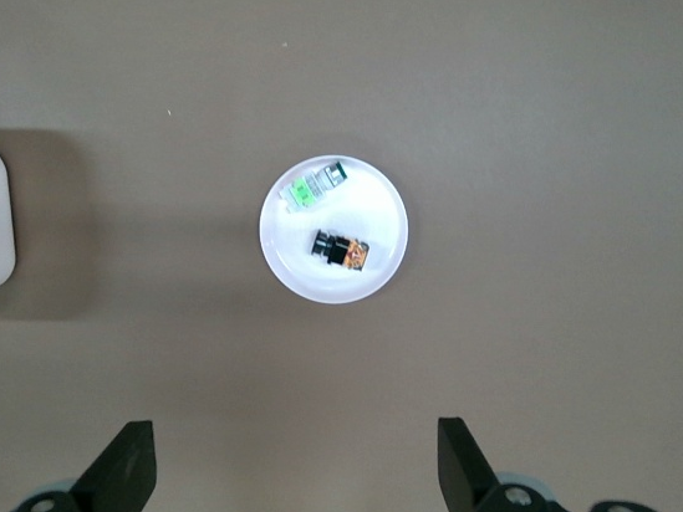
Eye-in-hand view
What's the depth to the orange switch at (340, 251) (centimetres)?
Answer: That's 59.3 centimeters.
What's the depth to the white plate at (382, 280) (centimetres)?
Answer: That's 61.0 centimeters.
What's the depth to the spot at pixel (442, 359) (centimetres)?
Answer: That's 63.8 centimeters.
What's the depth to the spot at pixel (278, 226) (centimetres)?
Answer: That's 61.6 centimeters.
